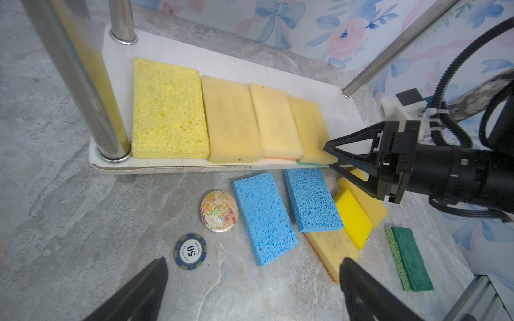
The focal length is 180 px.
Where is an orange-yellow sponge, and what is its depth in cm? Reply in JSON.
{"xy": [170, 126], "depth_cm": 19.9}
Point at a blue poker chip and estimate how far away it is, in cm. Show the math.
Position in the image: (190, 252)
Endpoints: (173, 251), (206, 251)
Size in pixels = 206 − 173 = 33 px
Real size ≈ 4.0 cm
Distance from the camera = focal length × real size ÷ size in pixels = 180 × 4.0 ÷ 33 = 21.8 cm
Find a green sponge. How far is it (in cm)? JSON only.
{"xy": [393, 244], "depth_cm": 39.2}
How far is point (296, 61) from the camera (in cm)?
55.9
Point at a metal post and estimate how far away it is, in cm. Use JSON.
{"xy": [409, 34], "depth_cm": 33.4}
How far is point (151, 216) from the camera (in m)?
0.228
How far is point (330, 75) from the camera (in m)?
0.613
